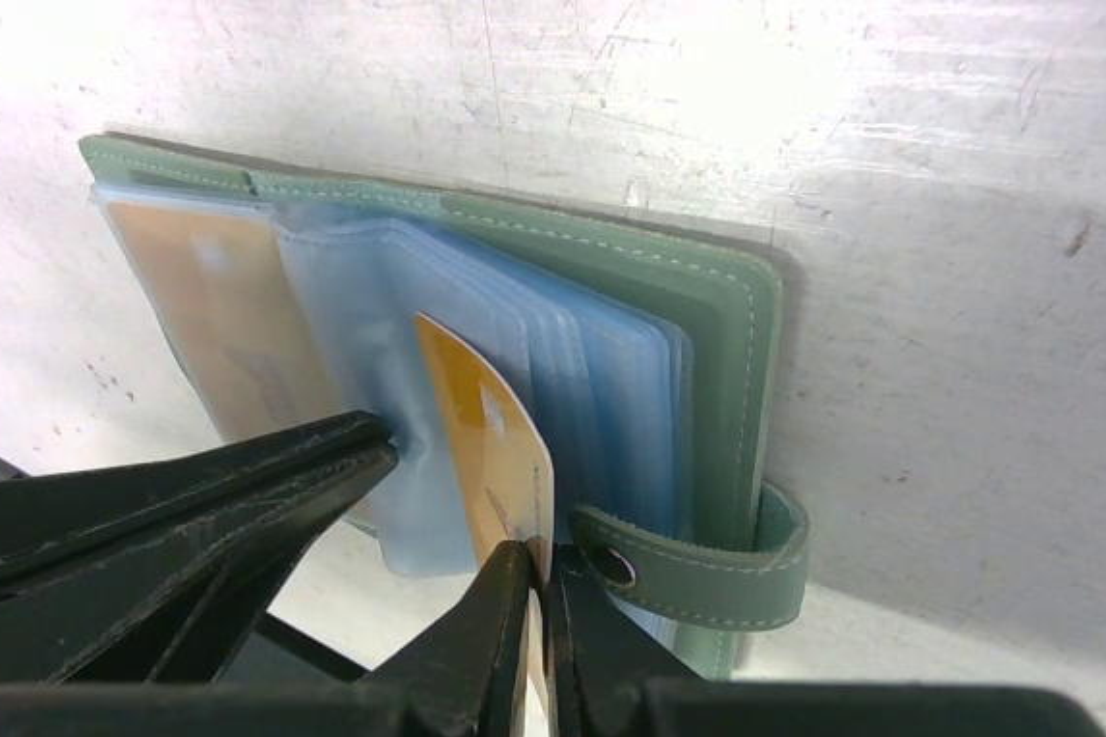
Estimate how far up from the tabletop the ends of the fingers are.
0.7 inches
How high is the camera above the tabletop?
3.7 inches
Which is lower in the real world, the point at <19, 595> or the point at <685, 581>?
the point at <685, 581>
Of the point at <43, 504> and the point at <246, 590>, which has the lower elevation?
the point at <246, 590>
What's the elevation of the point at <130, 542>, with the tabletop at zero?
2.4 inches
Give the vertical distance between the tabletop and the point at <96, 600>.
2.8 inches
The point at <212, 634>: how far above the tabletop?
2.2 inches
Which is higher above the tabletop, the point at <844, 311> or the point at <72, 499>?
the point at <72, 499>
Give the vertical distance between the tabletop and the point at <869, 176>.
0.0 inches
